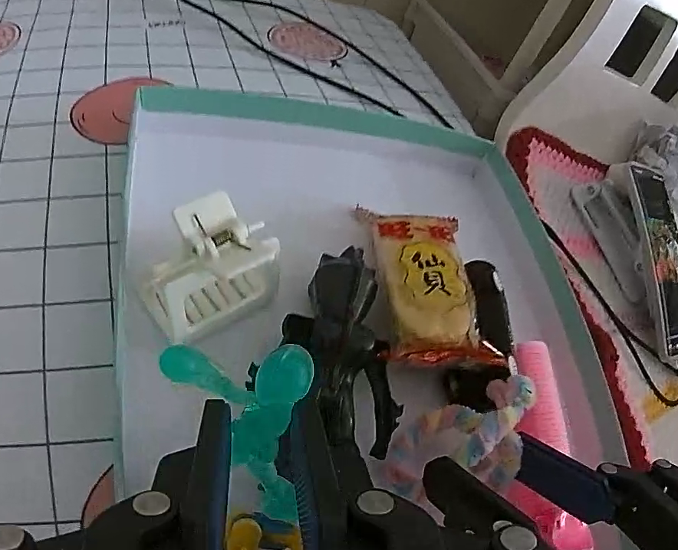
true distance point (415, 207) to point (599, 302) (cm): 17.0
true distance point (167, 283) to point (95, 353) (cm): 4.6
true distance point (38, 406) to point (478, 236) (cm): 25.1
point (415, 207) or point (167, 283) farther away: point (415, 207)
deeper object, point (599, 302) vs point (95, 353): point (599, 302)
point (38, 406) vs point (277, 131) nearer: point (38, 406)
